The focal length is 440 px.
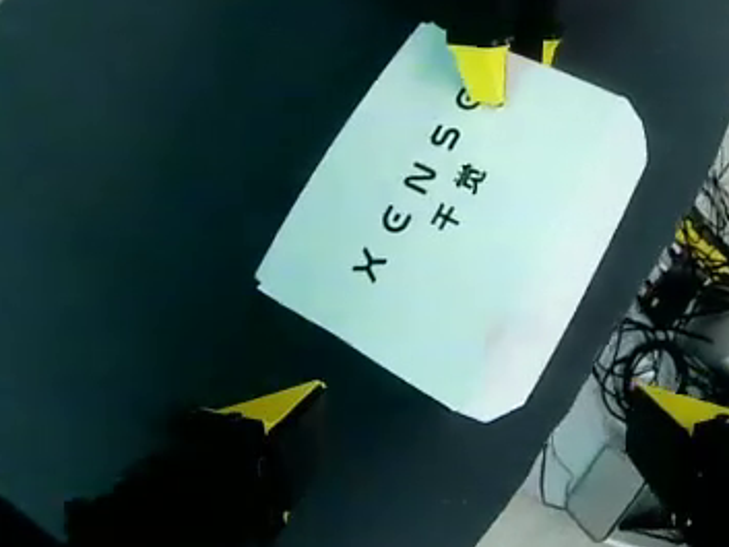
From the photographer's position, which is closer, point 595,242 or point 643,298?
point 595,242

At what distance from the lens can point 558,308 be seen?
8.12 inches

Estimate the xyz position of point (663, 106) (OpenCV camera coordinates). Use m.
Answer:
(0.251, -0.145, 0.290)

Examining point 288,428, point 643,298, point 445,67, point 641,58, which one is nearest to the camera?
point 288,428

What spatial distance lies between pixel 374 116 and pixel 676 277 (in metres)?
1.084

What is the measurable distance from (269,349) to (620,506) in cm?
96.3

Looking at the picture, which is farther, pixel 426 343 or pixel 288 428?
pixel 426 343

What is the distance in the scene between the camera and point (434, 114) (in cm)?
23.2

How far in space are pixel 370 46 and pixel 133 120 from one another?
19.1 cm

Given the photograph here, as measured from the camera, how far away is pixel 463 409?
19.9cm

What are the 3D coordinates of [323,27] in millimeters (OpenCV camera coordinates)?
(-40, -176, 285)

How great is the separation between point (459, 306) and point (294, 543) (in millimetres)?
259

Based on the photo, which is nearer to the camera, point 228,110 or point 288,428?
point 288,428

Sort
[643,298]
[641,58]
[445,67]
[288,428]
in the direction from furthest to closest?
[643,298]
[641,58]
[445,67]
[288,428]

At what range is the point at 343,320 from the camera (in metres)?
0.232

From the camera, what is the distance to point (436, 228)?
0.718 feet

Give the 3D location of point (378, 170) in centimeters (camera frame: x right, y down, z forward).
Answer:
(0.7, -5.7, 24.0)

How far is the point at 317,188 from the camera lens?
25.6cm

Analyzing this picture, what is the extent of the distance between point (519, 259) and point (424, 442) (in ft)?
0.567

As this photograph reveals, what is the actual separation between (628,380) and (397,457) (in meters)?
0.932

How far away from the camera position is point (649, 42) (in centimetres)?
28.6

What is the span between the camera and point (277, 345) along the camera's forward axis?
300 mm

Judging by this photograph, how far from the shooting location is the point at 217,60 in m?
0.286
